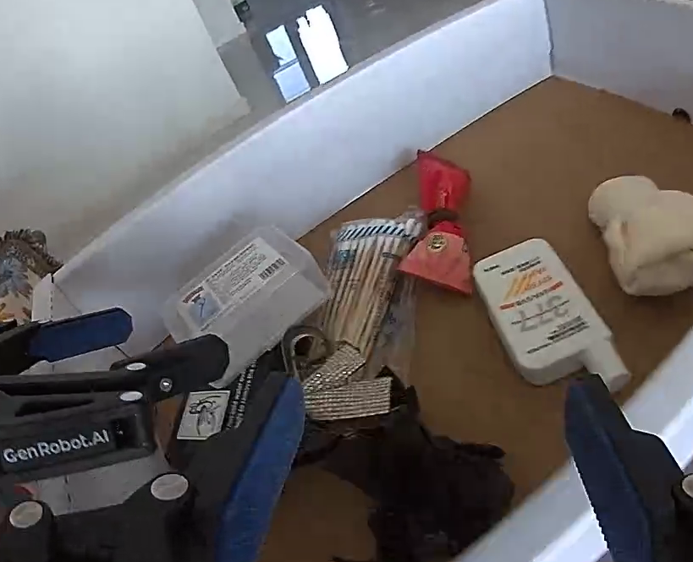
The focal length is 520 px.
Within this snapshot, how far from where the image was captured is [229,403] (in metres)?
0.273

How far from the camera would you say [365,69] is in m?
0.364

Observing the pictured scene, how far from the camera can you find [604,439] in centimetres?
8.4

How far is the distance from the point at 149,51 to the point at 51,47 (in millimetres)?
445

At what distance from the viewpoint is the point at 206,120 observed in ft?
7.490

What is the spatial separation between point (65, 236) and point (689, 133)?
2421 millimetres

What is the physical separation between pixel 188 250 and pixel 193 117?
209.4 cm

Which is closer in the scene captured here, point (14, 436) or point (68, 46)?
point (14, 436)

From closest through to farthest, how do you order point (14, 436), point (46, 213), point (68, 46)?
1. point (14, 436)
2. point (68, 46)
3. point (46, 213)

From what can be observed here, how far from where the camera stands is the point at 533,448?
23.1cm

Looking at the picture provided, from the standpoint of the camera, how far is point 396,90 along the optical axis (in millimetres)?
383

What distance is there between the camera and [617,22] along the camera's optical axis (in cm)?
35.0

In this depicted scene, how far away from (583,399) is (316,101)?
312 mm

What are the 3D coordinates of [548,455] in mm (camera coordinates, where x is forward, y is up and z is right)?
(225, -84, 93)

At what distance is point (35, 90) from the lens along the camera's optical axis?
5.840 ft

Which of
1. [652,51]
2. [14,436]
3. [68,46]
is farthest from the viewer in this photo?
[68,46]

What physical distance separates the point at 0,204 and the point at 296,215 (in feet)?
7.080

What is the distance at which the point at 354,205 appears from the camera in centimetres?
40.9

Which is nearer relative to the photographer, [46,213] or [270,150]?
[270,150]

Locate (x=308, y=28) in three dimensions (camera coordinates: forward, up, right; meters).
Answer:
(2.983, 1.559, -0.280)

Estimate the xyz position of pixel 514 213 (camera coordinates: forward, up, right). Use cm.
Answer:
(34.3, 4.6, 11.4)

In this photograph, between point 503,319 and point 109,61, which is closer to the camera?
point 503,319

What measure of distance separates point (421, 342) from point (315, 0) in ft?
12.306
